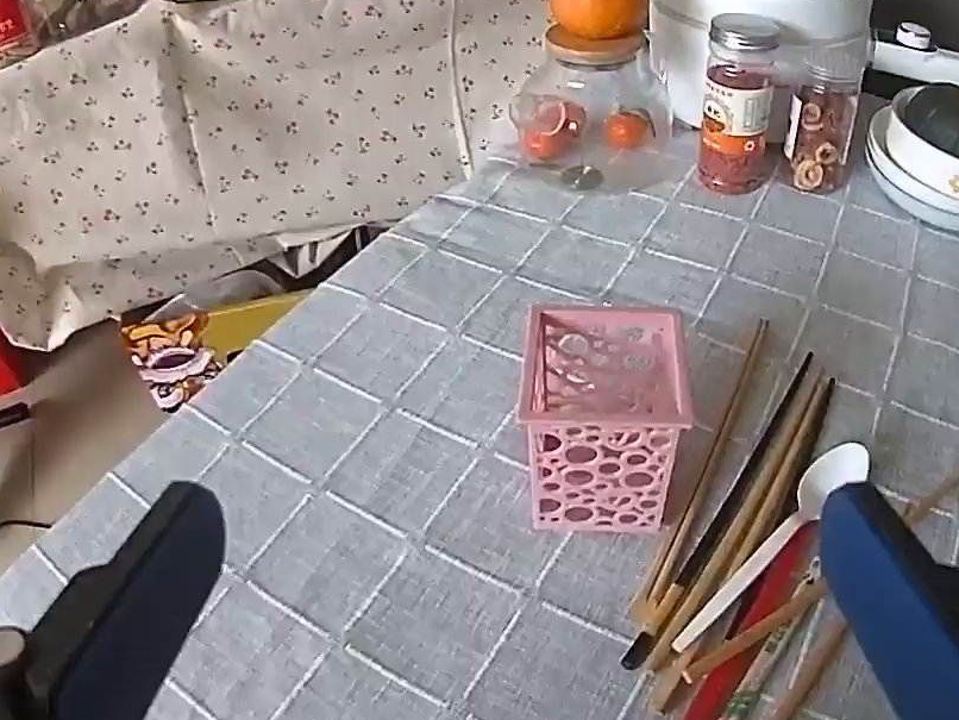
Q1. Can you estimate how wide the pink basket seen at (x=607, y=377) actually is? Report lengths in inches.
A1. It's about 3.0in across.

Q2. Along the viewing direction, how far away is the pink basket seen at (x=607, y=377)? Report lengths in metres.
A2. 0.364m, roughly.

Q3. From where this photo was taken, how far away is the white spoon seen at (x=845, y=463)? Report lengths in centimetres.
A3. Looks like 37.5cm.

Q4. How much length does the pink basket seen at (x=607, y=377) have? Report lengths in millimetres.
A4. Best guess, 116mm.

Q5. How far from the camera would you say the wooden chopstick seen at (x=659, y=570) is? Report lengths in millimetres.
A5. It's about 350mm away.

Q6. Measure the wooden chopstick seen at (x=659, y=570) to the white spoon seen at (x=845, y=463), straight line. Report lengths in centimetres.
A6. Estimated: 12.4cm.

